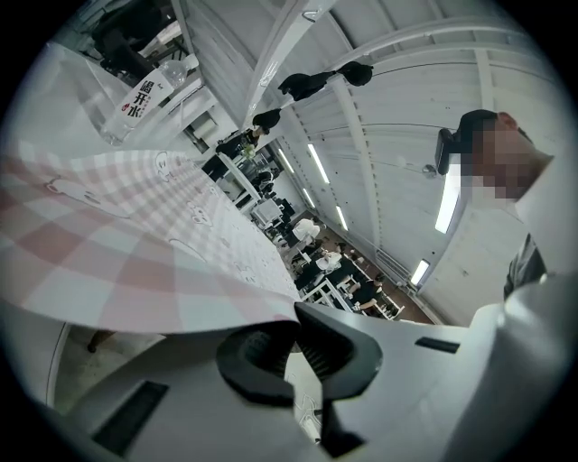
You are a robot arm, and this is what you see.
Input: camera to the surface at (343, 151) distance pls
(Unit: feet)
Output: 9.3
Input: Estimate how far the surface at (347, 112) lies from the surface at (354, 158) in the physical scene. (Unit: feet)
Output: 3.4
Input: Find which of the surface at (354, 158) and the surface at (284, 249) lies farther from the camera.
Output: surface at (284, 249)
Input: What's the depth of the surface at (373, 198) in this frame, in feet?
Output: 9.3
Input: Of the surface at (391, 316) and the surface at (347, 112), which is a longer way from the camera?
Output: surface at (391, 316)
